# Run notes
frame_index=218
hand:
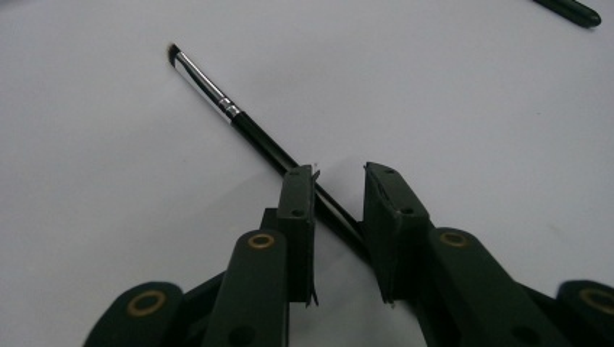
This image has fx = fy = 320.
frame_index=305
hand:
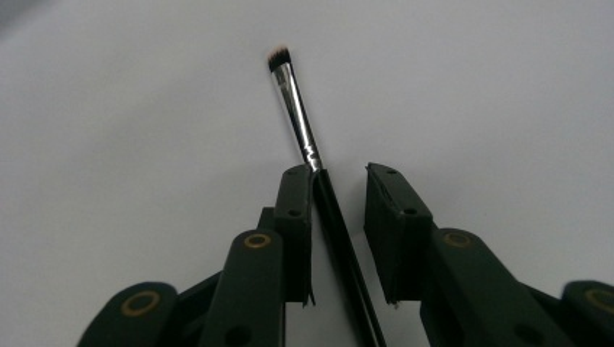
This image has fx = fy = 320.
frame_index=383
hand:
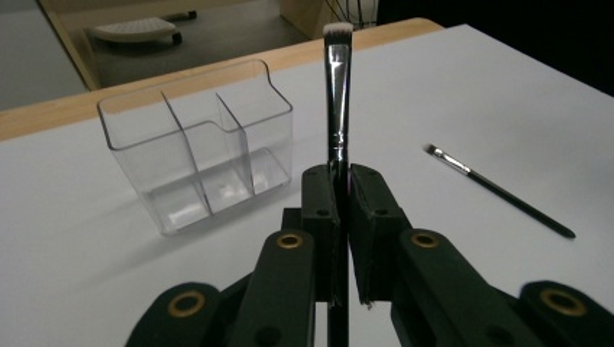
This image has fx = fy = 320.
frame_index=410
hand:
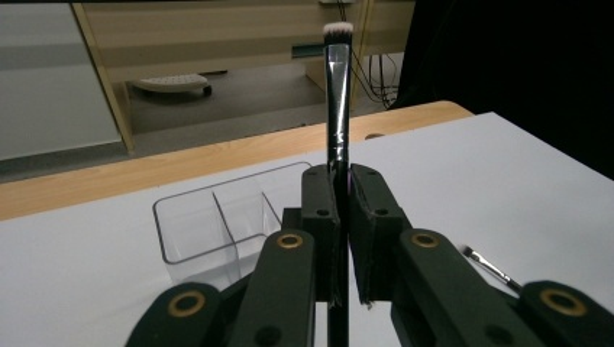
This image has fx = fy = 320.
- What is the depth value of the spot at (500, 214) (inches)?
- 15.3 inches
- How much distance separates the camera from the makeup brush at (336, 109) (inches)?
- 3.8 inches
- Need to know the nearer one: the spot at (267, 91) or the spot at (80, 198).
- The spot at (80, 198)
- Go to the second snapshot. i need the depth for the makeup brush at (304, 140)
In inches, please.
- 4.5 inches
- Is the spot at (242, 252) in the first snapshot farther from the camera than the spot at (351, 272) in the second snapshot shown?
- No
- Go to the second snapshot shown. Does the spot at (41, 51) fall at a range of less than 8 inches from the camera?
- Yes
